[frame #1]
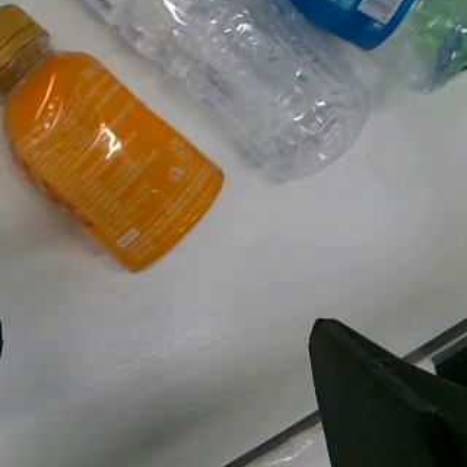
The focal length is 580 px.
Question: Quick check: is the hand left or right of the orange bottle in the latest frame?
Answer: Right

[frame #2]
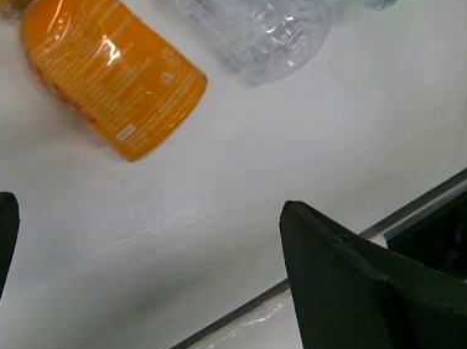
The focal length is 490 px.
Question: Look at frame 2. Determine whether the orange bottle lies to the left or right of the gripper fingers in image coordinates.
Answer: Left

